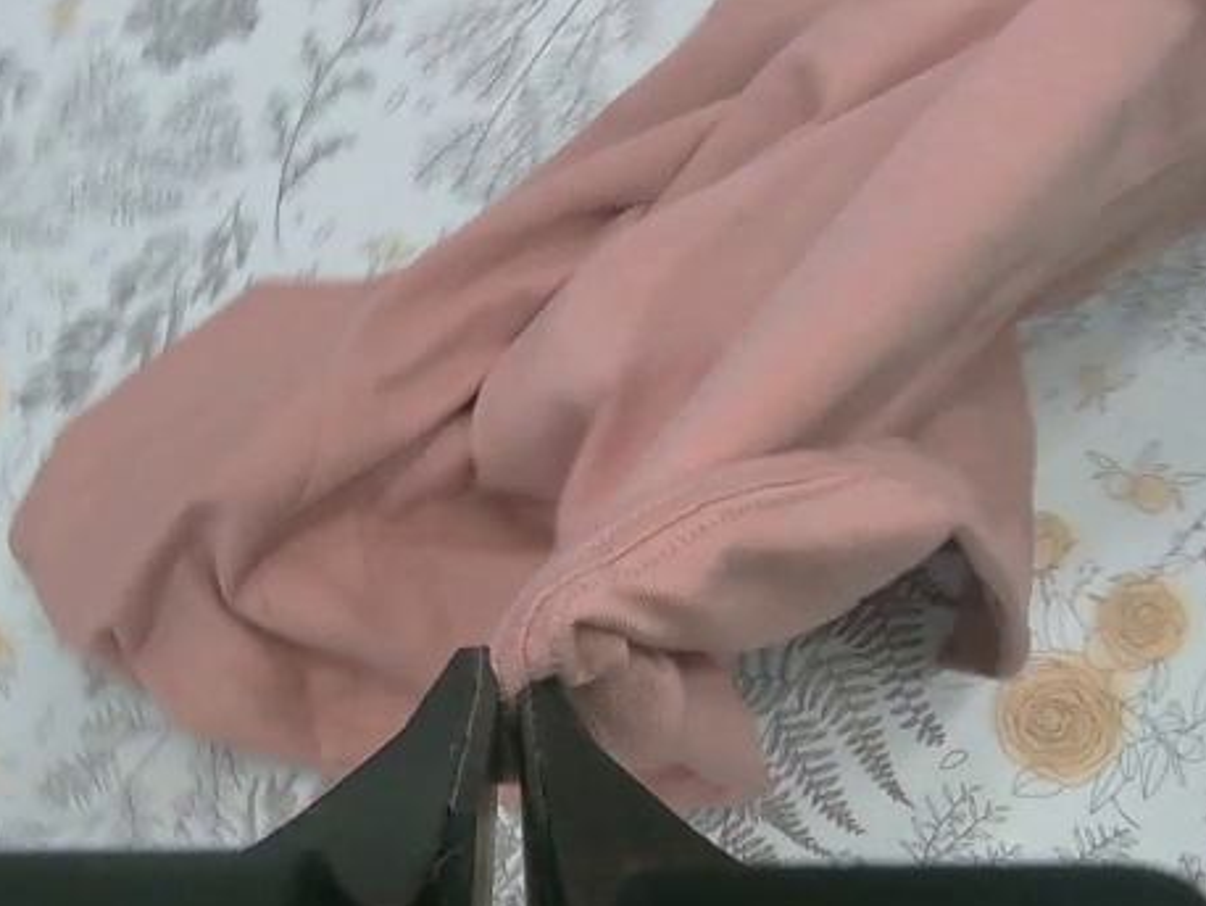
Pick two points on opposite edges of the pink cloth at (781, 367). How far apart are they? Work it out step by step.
Actual span ≈ 21.4 cm
Endpoints: (606, 111), (988, 670)
Apparent span = √((988 - 606)² + (670 - 111)²) = 677 px
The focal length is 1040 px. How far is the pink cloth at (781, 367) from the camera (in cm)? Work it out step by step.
Depth = focal length × actual span / apparent span = 1040 × 21.4 / 677 = 32.9 cm
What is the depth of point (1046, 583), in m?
0.334
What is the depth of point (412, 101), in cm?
37.3
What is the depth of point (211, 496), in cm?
31.3
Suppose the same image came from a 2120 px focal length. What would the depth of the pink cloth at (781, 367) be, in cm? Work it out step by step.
Depth = focal length × actual span / apparent span = 2120 × 21.4 / 677 = 67.0 cm
